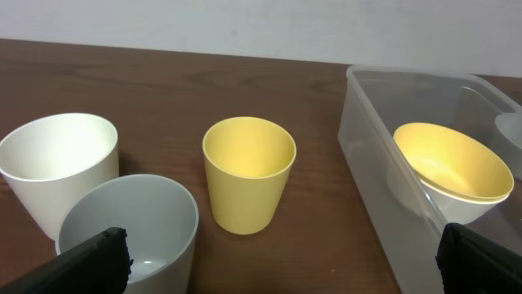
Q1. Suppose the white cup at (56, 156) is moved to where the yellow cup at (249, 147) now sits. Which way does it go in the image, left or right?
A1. right

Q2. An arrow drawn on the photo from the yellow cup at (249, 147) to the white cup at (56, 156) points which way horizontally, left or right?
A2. left

